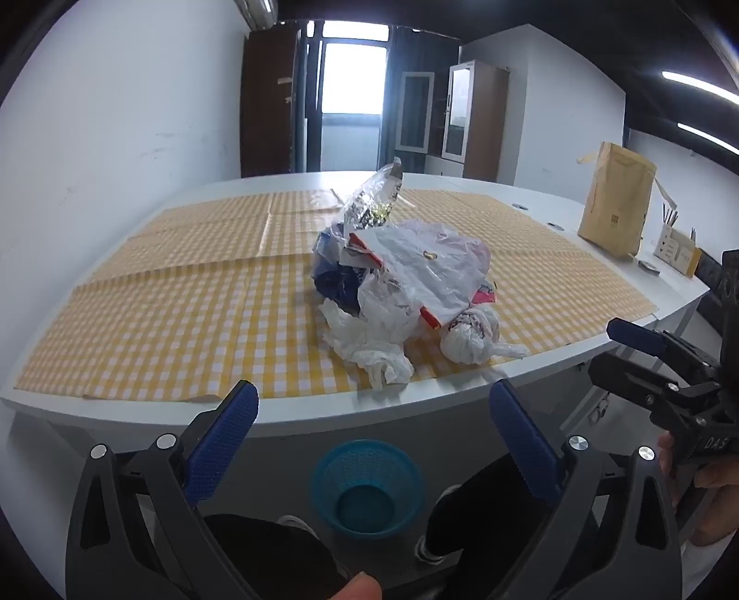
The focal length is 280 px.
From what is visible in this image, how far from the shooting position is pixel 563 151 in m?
2.028

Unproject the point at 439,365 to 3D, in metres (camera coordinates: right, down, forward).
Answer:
(0.064, 0.057, 0.265)

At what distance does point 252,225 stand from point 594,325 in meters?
0.673

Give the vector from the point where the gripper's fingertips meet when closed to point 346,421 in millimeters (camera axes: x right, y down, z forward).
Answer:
(-22, 60, 90)

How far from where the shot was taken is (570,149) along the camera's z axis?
2014 millimetres

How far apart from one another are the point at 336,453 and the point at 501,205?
0.947 m

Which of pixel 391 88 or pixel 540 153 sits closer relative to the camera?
pixel 540 153

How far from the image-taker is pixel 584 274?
18.90 inches

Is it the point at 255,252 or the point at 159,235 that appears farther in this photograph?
the point at 159,235

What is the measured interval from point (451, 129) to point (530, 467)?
120.77 inches

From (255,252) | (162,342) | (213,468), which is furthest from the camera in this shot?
(255,252)

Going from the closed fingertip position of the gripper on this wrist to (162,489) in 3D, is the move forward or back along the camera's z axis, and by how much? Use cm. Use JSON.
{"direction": "back", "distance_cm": 8.3}

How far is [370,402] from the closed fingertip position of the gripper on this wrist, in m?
0.106

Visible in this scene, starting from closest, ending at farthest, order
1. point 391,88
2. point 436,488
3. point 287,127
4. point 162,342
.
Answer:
point 162,342 < point 436,488 < point 287,127 < point 391,88

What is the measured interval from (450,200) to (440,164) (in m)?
2.282

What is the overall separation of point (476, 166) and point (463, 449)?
244.2 cm

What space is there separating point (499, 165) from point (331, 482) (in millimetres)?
2853

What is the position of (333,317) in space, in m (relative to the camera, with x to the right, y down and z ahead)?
(-0.038, 0.011, 0.273)

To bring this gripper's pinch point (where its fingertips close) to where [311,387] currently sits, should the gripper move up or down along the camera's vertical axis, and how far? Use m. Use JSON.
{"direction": "down", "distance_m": 0.035}

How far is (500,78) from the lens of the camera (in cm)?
182.2

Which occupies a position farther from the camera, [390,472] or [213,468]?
[390,472]

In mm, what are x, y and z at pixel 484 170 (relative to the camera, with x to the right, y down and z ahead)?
(1077, -1311, 2369)

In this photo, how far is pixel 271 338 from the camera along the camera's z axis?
28.0 centimetres

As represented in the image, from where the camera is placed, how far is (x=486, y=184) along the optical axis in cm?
124.7

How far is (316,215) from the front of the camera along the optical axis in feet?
2.051

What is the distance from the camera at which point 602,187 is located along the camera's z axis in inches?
22.51

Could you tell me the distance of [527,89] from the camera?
5.500 ft
